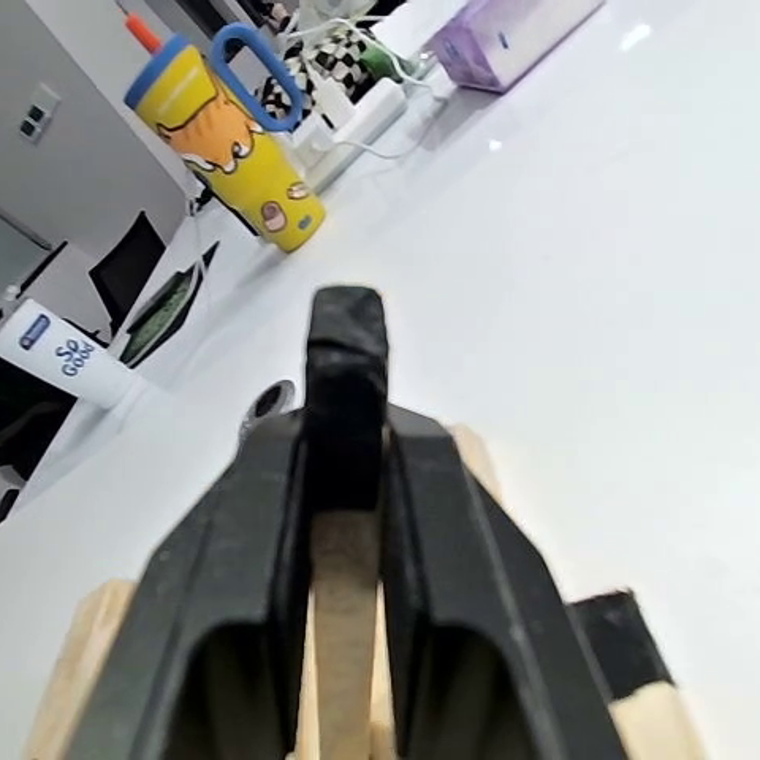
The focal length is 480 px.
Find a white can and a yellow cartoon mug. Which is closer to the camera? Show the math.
White can: at (37, 341), depth ≈ 62.3 cm
Yellow cartoon mug: at (186, 102), depth ≈ 43.5 cm
Depths: 43.5 < 62.3
Closer: yellow cartoon mug
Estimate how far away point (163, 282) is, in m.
1.042
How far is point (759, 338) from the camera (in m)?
0.146
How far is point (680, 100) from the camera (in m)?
0.233
